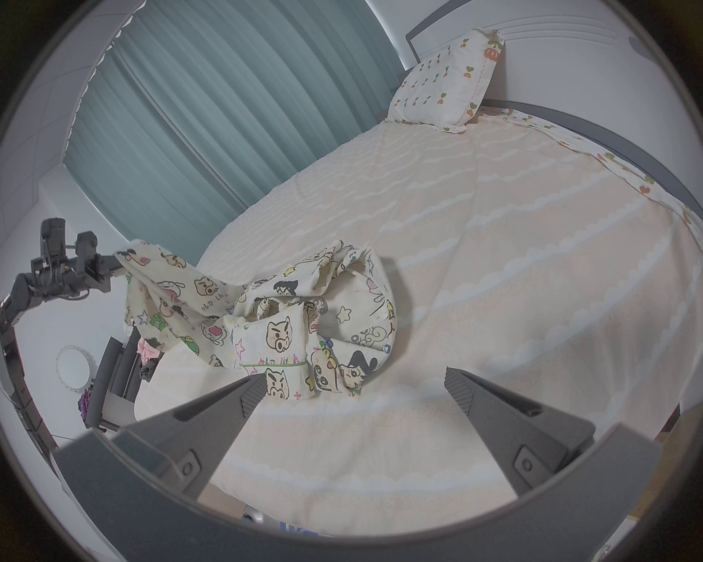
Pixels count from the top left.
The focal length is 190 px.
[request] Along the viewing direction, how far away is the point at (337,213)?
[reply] around 41.6 centimetres
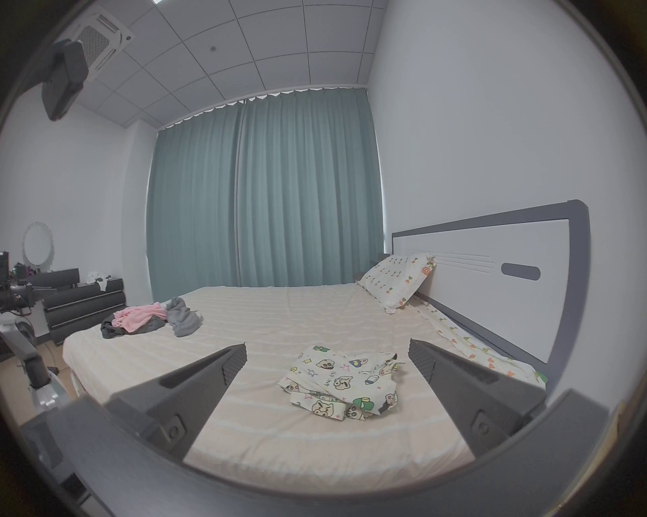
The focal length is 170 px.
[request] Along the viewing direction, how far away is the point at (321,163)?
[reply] around 183.4 centimetres
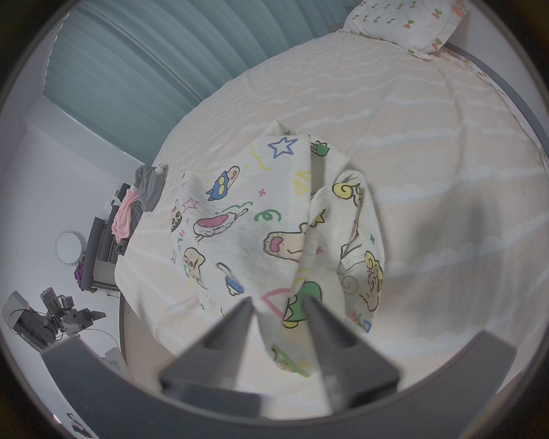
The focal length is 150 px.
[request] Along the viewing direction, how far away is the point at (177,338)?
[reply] around 20.3 centimetres
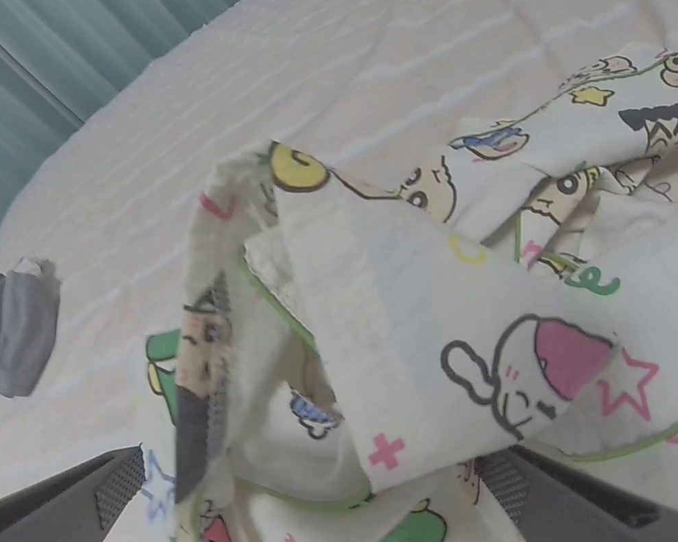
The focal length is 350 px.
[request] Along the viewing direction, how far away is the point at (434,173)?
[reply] around 15.4 centimetres
